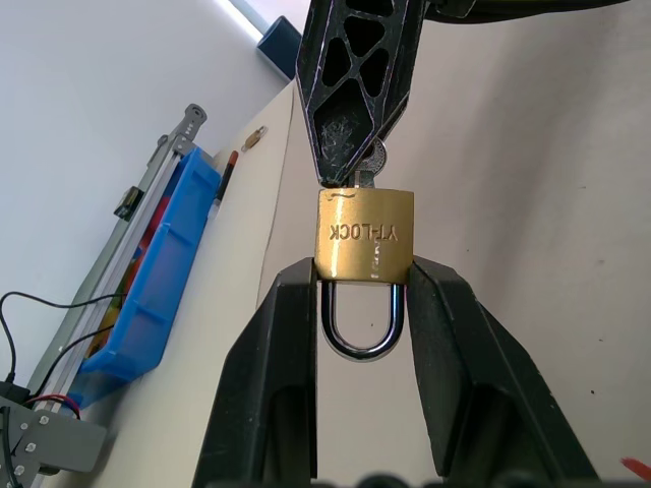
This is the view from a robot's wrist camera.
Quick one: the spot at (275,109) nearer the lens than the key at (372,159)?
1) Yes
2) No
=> 2
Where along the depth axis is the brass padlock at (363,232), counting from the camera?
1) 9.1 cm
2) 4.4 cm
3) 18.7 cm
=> 1
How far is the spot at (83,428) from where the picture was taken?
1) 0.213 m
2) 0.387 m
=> 2
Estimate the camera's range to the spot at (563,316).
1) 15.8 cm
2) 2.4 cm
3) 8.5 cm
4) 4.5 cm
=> 1
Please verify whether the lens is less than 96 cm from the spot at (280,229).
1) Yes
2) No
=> 1
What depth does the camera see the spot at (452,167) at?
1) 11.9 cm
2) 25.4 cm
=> 2
